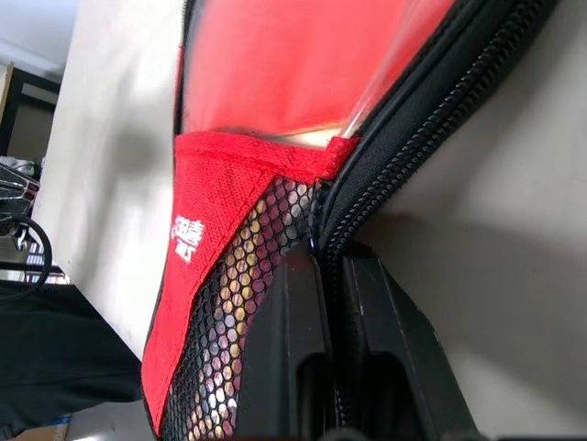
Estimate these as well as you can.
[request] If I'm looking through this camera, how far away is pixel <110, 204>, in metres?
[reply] approximately 0.304 m
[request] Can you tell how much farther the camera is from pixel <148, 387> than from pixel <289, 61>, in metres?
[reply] approximately 0.029 m
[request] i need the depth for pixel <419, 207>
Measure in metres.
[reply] approximately 0.091 m
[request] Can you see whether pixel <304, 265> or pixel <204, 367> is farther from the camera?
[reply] pixel <204, 367>
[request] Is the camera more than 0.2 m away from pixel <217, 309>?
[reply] nope
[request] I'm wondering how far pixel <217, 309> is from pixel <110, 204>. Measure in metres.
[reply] approximately 0.237 m
